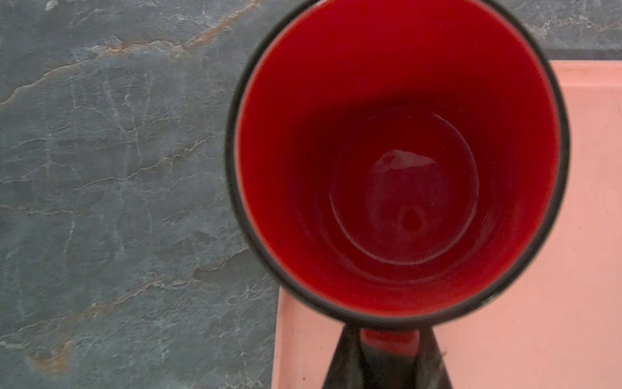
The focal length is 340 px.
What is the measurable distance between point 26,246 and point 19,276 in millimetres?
13

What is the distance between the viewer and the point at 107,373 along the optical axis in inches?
7.43

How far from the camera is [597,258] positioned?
13.9cm

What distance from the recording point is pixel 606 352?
13.4 centimetres

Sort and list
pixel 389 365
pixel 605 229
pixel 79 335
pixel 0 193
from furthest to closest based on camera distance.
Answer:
pixel 0 193
pixel 79 335
pixel 605 229
pixel 389 365

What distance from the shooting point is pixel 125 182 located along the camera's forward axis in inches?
7.96

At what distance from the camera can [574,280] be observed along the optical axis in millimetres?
141

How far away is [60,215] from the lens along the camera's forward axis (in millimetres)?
207

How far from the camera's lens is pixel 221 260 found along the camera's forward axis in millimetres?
185

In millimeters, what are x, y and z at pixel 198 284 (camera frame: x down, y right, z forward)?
(39, -51, 185)

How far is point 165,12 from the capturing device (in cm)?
21.5

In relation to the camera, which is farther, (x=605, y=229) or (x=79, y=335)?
(x=79, y=335)

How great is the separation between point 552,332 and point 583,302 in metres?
0.020

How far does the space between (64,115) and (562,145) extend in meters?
0.243

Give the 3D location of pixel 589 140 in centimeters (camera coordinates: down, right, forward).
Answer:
(-2.5, 14.4, 14.5)

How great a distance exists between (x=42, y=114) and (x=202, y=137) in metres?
0.090

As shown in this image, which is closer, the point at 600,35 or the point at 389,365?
the point at 389,365

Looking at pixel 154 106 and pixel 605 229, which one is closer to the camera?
pixel 605 229

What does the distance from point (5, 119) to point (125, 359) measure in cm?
14.1

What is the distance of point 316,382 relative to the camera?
16.3 centimetres

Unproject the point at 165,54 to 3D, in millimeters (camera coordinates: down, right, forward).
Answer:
(-77, -81, 210)

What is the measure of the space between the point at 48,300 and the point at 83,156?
0.066 meters

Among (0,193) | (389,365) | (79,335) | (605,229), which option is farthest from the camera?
(0,193)
